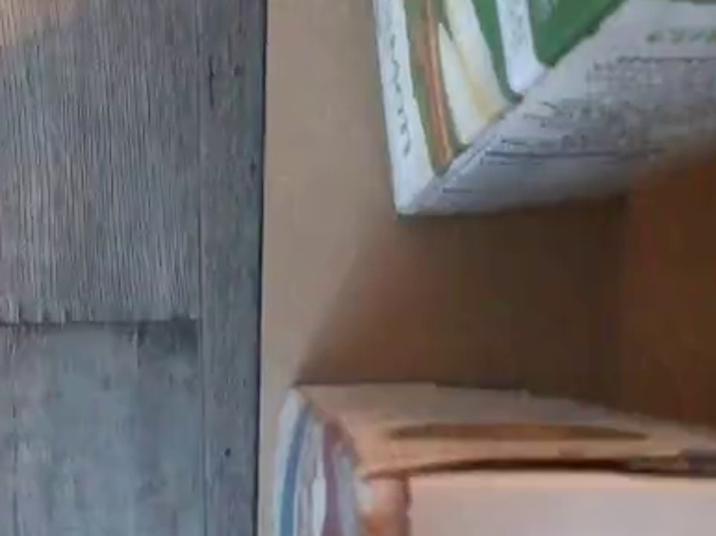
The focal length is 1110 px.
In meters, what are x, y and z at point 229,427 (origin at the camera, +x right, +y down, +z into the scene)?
(-0.045, 0.056, 0.387)

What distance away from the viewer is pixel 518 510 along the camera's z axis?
11.1cm

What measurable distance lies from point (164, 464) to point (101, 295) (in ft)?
0.208

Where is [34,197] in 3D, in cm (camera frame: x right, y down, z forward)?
(-11.5, -2.5, 39.1)

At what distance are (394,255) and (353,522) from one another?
0.647 ft

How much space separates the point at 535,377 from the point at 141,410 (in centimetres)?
14.6

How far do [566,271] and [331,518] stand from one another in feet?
0.576

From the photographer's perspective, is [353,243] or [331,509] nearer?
[331,509]

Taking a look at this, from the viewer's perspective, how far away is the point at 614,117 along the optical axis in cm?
17.5

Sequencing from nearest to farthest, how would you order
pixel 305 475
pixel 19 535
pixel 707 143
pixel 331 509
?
pixel 331 509
pixel 305 475
pixel 707 143
pixel 19 535

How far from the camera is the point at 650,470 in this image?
114mm

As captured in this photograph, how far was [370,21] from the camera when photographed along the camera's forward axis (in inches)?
12.55

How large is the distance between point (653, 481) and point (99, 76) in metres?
0.320

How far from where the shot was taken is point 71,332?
0.388m

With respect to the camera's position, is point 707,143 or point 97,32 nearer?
point 707,143

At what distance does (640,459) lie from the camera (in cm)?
11.6

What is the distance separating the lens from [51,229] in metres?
0.390

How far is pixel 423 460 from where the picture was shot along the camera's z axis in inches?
4.54

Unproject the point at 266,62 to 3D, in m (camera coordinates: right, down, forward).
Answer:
(-0.026, -0.059, 0.322)

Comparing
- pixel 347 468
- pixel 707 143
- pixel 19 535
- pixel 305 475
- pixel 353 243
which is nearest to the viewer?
pixel 347 468

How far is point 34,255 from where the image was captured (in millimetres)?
389

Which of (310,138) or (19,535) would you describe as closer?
(310,138)

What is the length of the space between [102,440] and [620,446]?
28.4cm
